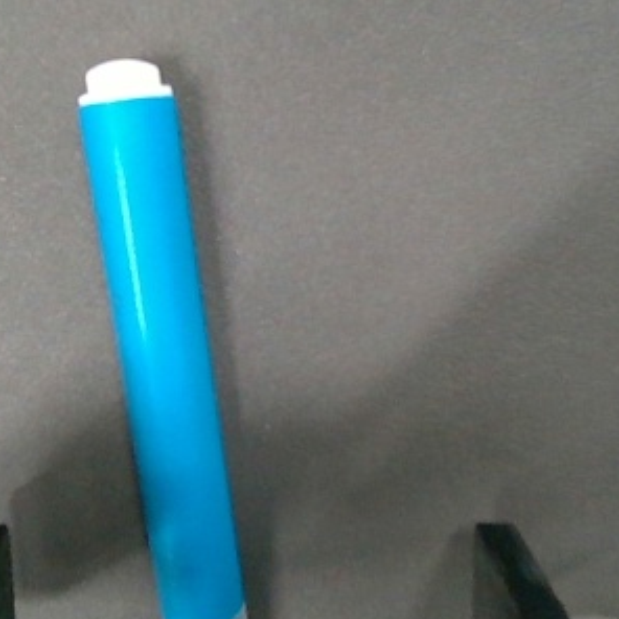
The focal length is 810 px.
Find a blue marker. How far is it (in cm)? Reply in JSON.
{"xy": [128, 109], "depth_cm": 12.1}
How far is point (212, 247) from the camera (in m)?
0.14
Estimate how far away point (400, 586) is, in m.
0.15
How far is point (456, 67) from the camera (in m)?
0.14
